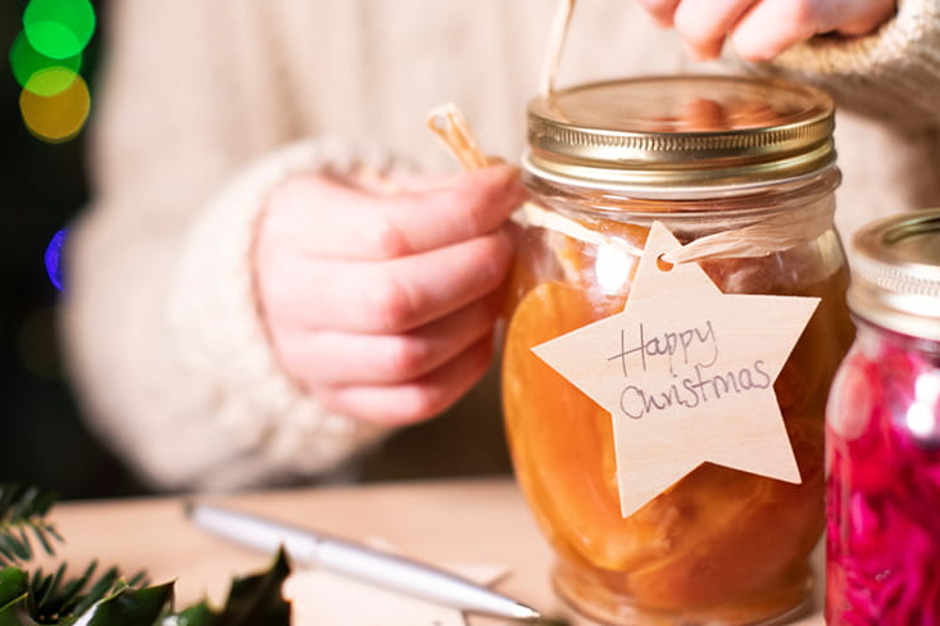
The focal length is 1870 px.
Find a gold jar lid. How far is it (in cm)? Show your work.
Pixel: (681, 135)
Edges: (530, 137), (832, 128)
Size in the image = sqrt((832 - 530)**2 + (137 - 128)**2) = 302 px
Physical size ~ 8.9 cm
Distance from the camera = focal length * physical size / size in the image = 1870 * 8.9 / 302 = 55.1 cm
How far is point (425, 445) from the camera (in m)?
0.929
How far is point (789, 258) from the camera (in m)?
0.557
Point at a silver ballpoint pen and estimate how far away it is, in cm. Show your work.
Pixel: (359, 562)
Edges: (187, 509), (537, 615)
Size in the image = sqrt((537 - 187)**2 + (615 - 509)**2) = 366 px
Physical size ~ 12.2 cm
Distance from the camera = focal length * physical size / size in the image = 1870 * 12.2 / 366 = 62.3 cm
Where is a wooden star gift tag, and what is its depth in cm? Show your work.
Pixel: (686, 375)
Edges: (634, 279), (766, 476)
Size in the image = sqrt((766 - 634)**2 + (476 - 279)**2) = 237 px
Physical size ~ 7.0 cm
Distance from the camera = focal length * physical size / size in the image = 1870 * 7.0 / 237 = 55.2 cm
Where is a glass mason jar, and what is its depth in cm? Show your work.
Pixel: (590, 279)
Edges: (664, 625), (679, 81)
Size in the image = sqrt((679 - 664)**2 + (625 - 81)**2) = 544 px
Physical size ~ 16.5 cm
Distance from the camera = focal length * physical size / size in the image = 1870 * 16.5 / 544 = 56.7 cm
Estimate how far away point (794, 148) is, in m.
0.544
